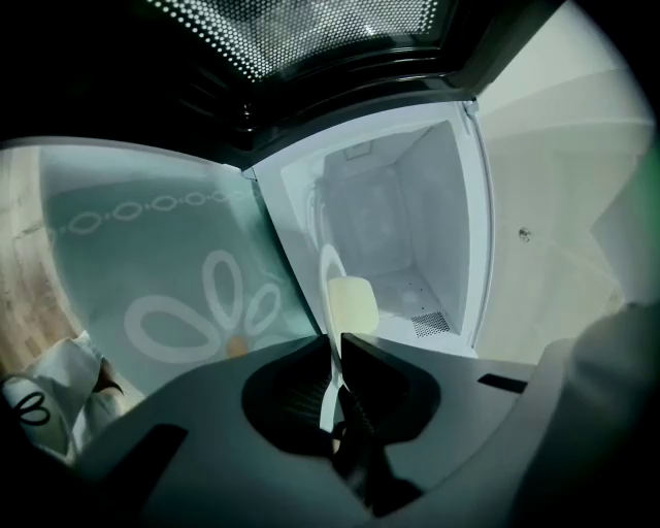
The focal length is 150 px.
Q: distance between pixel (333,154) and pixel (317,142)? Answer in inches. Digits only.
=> 4.7
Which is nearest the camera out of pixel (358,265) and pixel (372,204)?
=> pixel (372,204)
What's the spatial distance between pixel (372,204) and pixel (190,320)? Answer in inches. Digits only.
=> 16.0
